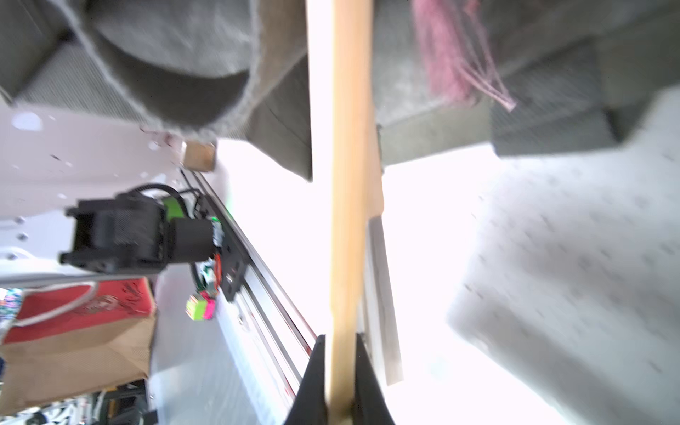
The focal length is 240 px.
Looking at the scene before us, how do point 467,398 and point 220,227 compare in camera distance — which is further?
point 220,227

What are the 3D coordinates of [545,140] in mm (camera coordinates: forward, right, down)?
(114, 99, -31)

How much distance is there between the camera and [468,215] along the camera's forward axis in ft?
0.450

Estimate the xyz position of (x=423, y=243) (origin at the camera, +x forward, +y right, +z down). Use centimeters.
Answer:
(15.4, 5.5, 2.0)

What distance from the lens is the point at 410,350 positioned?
0.154 meters

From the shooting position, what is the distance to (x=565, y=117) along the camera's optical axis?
0.355 feet

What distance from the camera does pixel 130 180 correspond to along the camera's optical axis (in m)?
0.538

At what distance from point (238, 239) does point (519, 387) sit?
0.318 m

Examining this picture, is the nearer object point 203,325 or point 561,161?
point 561,161

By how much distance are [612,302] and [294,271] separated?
0.218 meters

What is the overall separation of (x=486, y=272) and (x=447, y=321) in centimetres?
3.5

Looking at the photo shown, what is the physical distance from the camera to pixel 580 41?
10.3cm

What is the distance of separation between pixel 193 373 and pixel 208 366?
0.074 metres

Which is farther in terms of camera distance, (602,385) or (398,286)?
(398,286)

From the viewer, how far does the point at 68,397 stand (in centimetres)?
53.4

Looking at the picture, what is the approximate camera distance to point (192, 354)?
420 millimetres

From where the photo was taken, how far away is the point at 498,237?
0.414 ft
